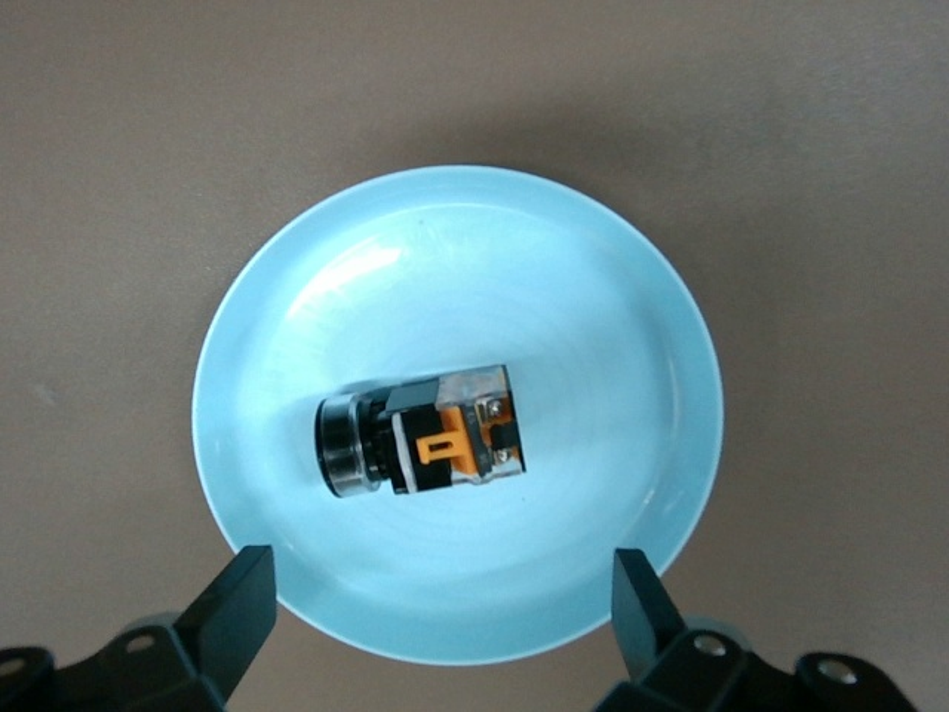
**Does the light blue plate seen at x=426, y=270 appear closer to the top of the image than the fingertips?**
yes

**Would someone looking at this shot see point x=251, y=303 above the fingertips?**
yes

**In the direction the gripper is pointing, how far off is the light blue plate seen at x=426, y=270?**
0.044 meters

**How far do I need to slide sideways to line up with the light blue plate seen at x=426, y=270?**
0.008 meters to the left

